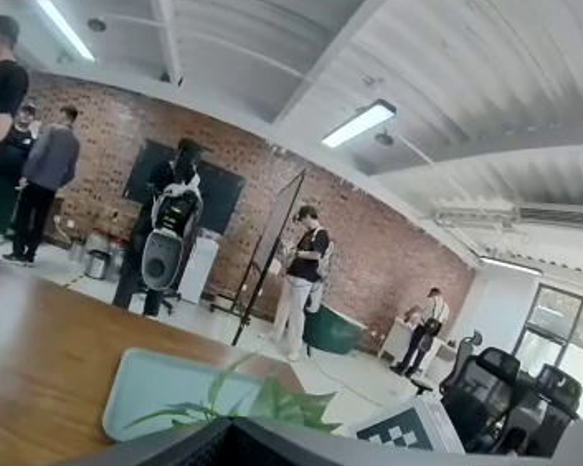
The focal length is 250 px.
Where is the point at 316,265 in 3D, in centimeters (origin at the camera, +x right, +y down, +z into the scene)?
(27.8, 34.9, 278.3)

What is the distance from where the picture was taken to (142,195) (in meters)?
2.354

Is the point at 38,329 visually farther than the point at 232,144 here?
No

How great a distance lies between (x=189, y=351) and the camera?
538mm

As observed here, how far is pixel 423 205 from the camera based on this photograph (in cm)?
463.0

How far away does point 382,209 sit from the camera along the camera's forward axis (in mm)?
4360

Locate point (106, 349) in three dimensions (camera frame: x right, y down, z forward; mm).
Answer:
(-372, 227, 377)

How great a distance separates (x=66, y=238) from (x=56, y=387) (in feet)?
11.911

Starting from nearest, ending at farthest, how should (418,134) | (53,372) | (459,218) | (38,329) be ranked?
(53,372), (38,329), (418,134), (459,218)

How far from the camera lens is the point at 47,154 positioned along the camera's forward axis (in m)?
1.741

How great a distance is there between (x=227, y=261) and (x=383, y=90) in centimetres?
280.7

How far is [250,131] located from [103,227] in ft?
7.820

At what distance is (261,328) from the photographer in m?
3.184

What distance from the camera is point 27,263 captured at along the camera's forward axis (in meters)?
1.718

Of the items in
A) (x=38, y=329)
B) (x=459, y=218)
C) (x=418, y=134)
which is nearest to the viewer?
(x=38, y=329)

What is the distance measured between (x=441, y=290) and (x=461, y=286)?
0.720 m

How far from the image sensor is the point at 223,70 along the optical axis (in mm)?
2976

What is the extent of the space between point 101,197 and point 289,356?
10.683 ft

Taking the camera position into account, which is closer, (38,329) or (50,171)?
(38,329)

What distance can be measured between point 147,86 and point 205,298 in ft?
10.375

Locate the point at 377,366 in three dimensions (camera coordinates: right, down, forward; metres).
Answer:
(1.540, 2.153, 3.834)

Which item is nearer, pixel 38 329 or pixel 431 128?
pixel 38 329

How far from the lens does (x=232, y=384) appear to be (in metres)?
0.481
